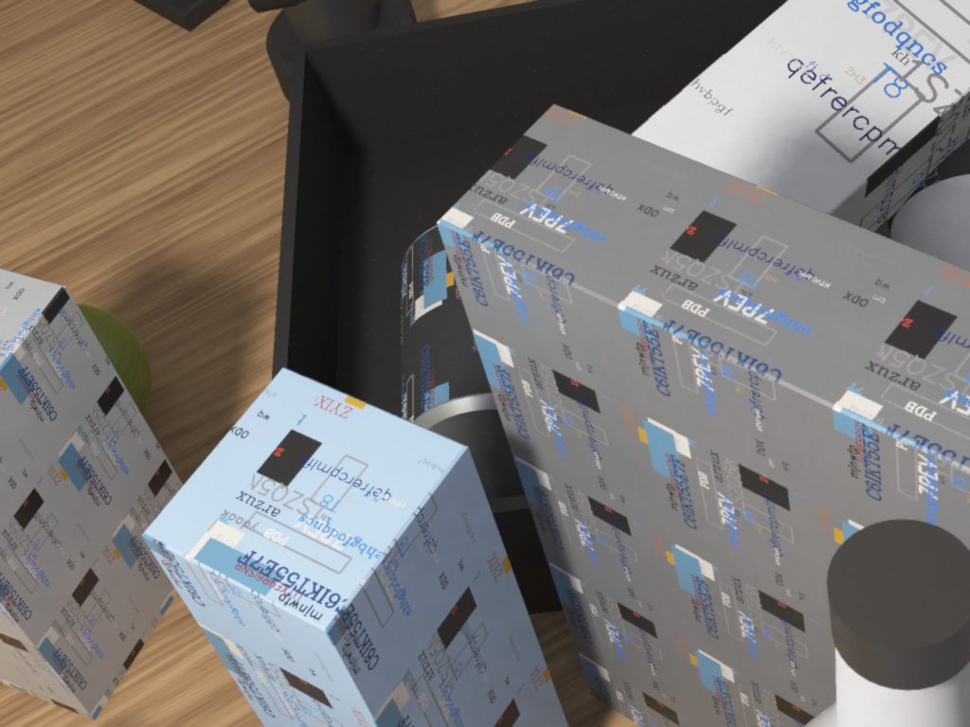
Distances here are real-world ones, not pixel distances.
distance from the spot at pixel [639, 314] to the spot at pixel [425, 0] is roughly fifty-eight centimetres
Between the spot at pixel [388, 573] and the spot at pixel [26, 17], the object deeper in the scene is the spot at pixel [26, 17].
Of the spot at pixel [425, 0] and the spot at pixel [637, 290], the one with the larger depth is the spot at pixel [425, 0].
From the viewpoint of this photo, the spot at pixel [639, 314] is forty-four centimetres away.
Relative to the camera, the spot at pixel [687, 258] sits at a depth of forty-four centimetres.
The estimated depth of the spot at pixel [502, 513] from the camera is sixty-five centimetres.
